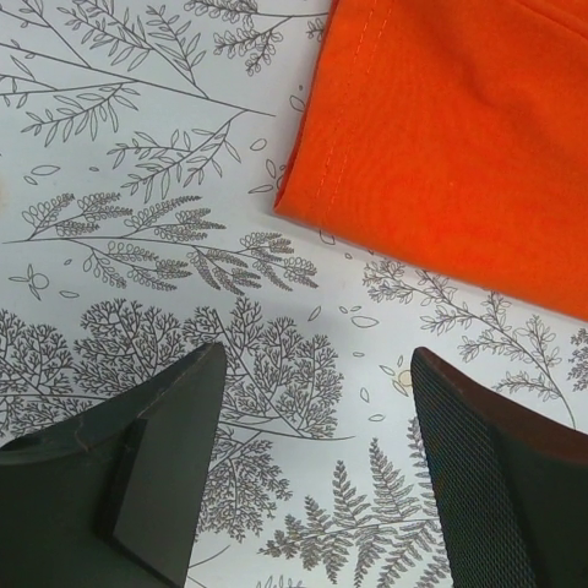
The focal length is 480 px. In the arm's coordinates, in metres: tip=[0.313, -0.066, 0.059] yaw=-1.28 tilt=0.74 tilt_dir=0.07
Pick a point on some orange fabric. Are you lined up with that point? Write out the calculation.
Orange fabric: pixel (520, 147)
Going straight down, the gripper lands at: (293, 326)
Error right in the image: about 0.090 m
Error up in the image: about 0.071 m
Image right, in the arm's axes = (cos(yaw), sin(yaw)) = (cos(-1.28), sin(-1.28)) = (0.287, -0.958)
Image up, in the arm's axes = (-sin(yaw), cos(yaw)) = (0.958, 0.287)
Move = error right * image right + error up * image up = 0.090 * (0.287, -0.958) + 0.071 * (0.958, 0.287) = (0.094, -0.066) m
New position = tip + move = (0.313, -0.066) + (0.094, -0.066) = (0.407, -0.132) m
Distance to move = sqrt(0.094^2 + (-0.066)^2) = 0.115 m
Lined up (within 0.02 m)? 0.115 >= 0.02, so no
